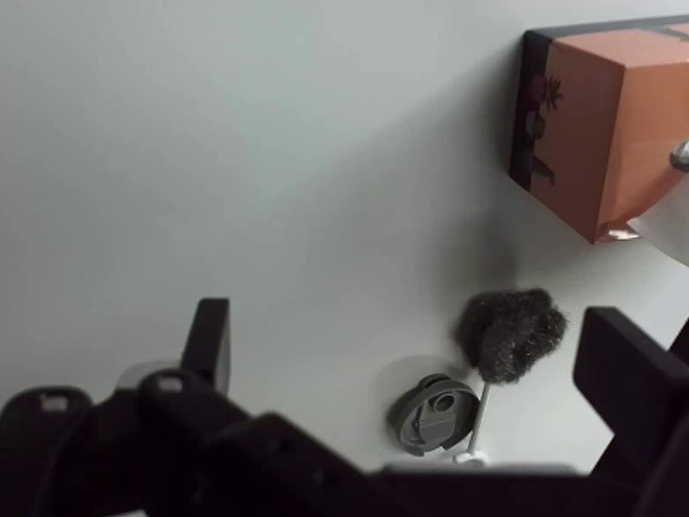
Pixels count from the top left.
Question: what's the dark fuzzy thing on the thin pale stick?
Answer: It looks like a scrubber or brush with a fuzzy head.

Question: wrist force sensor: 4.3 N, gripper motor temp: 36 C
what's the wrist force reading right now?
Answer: The wrist force sensor reads 4.3 N.

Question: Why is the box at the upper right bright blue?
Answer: It isn't blue, it's orange with a dark edge.

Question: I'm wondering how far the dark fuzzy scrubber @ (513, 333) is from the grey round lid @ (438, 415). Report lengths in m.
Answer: 0.136 m

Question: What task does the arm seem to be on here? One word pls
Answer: Grasping

